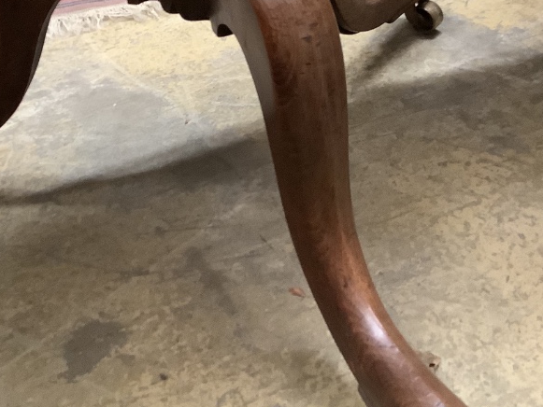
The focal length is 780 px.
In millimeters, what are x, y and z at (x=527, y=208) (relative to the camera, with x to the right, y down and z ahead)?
(238, 4, 734)

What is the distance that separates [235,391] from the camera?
60 cm

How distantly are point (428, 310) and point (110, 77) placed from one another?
1.58 feet

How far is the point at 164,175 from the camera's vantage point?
31.0 inches

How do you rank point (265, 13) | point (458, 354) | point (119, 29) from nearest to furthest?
point (265, 13) → point (458, 354) → point (119, 29)

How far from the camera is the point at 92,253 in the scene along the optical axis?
0.70 meters

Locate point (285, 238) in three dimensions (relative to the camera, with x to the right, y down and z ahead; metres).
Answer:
(0.01, 0.03, 0.71)

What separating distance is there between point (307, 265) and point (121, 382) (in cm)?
17

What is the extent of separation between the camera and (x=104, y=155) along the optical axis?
0.81m

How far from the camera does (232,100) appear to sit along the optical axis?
887mm

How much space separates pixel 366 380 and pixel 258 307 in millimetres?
154

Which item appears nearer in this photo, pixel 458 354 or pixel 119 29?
pixel 458 354

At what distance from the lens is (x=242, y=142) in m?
0.83

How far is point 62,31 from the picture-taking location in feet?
3.27

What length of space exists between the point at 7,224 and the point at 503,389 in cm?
46

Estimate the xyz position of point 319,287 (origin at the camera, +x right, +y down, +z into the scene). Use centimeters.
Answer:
(3, 6, 56)

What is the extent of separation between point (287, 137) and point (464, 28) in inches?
21.4

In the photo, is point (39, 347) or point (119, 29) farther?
point (119, 29)

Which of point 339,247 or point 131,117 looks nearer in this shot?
point 339,247

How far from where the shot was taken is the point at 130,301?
2.17 ft

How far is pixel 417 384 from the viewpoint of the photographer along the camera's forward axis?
502mm

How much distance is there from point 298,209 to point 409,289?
159 mm

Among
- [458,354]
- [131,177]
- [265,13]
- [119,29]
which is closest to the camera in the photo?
[265,13]
